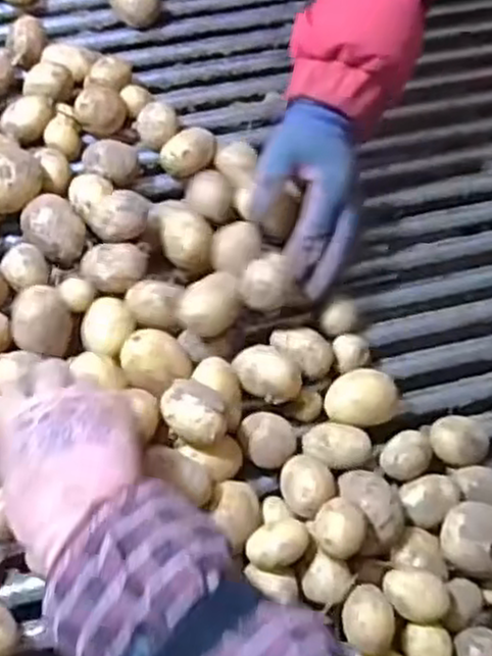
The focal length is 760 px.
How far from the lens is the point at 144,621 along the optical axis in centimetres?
34.7

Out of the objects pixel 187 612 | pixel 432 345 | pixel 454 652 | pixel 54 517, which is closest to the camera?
pixel 187 612

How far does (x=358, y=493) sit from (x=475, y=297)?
0.734 feet

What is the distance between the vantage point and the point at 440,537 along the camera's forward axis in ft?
1.776

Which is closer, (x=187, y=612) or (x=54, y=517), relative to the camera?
(x=187, y=612)

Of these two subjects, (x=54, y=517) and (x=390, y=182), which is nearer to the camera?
(x=54, y=517)

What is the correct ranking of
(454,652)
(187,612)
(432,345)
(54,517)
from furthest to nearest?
(432,345) → (454,652) → (54,517) → (187,612)

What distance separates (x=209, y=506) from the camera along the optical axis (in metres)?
0.509

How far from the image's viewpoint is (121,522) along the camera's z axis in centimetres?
37.2

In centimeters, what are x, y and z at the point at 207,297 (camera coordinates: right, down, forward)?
(-2.9, -2.3, 55.8)

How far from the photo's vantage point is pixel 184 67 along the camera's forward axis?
28.65 inches

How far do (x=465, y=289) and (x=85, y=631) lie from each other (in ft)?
1.442

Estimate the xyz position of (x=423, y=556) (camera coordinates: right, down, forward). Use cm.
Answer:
(11.6, 15.1, 53.5)

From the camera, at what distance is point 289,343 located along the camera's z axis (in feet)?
1.905

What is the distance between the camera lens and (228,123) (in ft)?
2.304

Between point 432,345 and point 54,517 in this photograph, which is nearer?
point 54,517

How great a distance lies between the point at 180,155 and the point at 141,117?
0.185 feet

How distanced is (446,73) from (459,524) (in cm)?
45.9

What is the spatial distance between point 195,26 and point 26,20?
0.179 metres

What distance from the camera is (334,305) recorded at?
61.0cm

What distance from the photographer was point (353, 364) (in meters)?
0.586

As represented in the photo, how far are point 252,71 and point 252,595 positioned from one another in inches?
20.99

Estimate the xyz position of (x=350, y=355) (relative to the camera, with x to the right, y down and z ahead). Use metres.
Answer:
(0.077, 0.020, 0.588)
